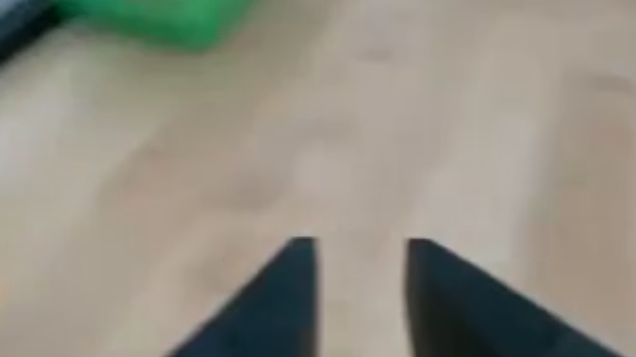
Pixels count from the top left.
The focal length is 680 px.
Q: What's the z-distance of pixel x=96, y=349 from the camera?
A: 24.9 centimetres
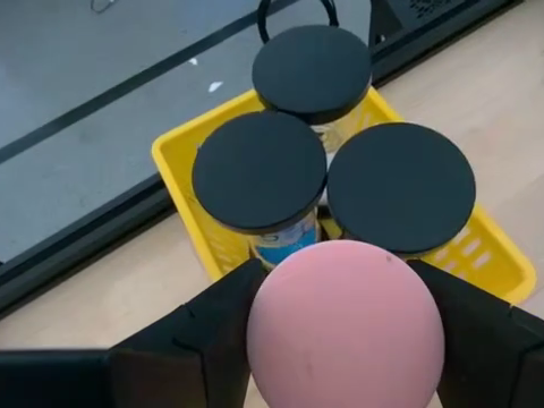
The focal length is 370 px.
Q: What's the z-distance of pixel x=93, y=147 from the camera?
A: 132.5 centimetres
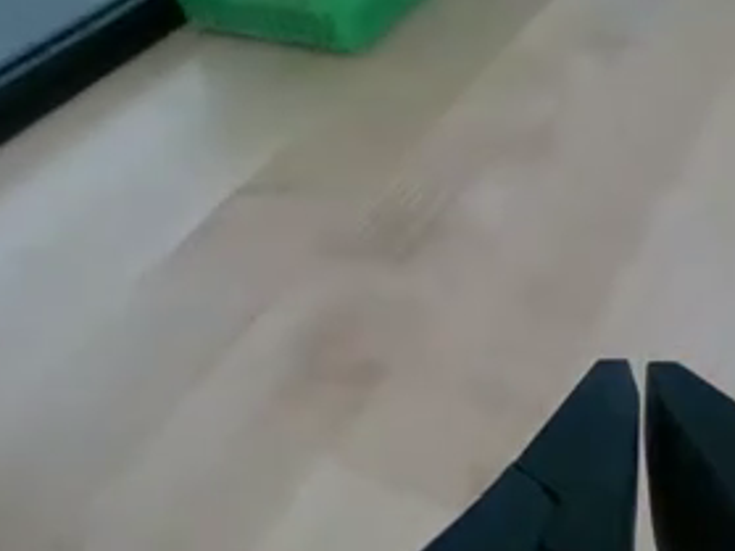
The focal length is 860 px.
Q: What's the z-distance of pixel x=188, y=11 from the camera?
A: 39.8 centimetres
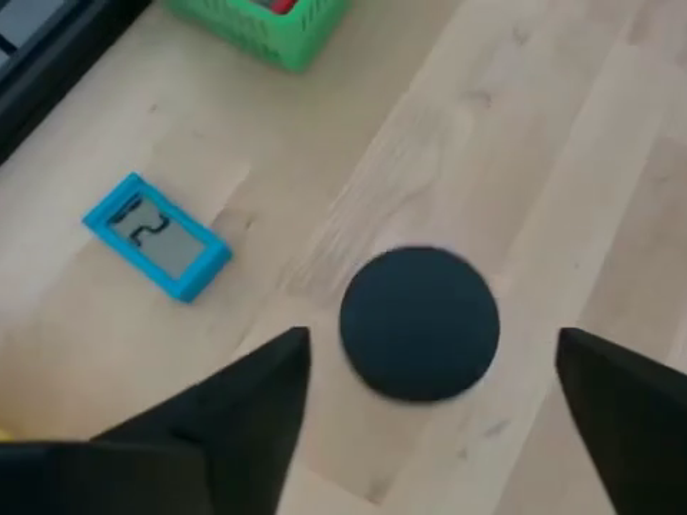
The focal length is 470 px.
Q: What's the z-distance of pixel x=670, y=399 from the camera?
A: 6.5 centimetres
